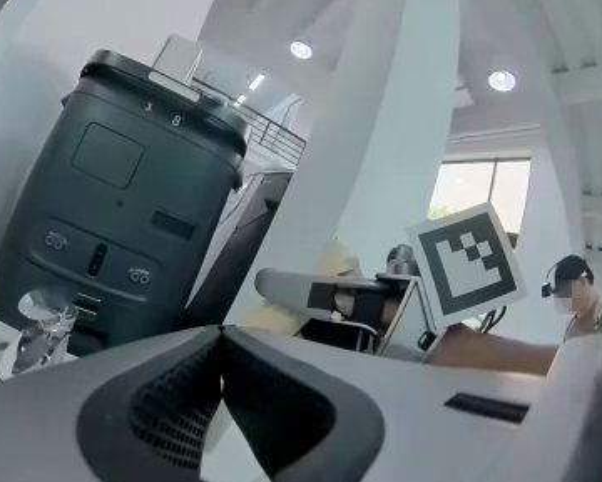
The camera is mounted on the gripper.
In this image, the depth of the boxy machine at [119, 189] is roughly 47.6 cm.
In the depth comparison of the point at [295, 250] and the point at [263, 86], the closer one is the point at [295, 250].
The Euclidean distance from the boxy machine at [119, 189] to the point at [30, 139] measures 45.0 cm.
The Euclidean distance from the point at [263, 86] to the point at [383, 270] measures 612.5 cm.
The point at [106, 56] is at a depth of 35.1 cm.
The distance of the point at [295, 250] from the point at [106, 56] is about 60.3 cm.
